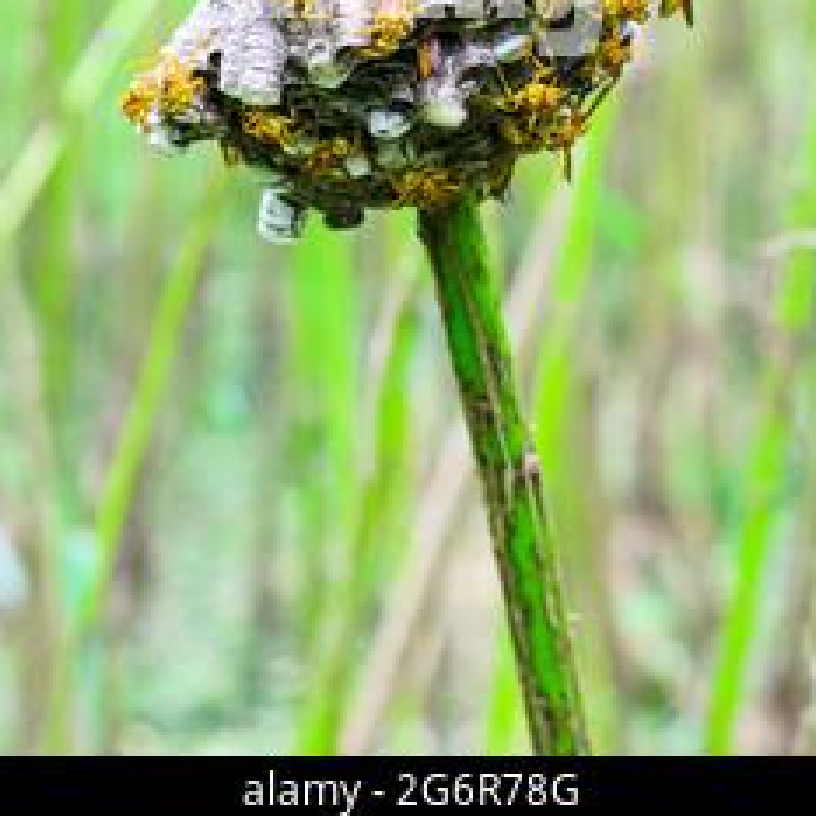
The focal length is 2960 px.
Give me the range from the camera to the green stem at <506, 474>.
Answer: It's roughly 48.8 cm from the lens.
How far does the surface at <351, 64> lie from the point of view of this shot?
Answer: Depth: 46.9 cm.
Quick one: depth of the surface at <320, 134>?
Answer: Depth: 47.8 cm.
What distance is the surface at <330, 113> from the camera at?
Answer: The surface at <330, 113> sits about 47.5 cm away.
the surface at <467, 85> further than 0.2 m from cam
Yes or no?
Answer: yes
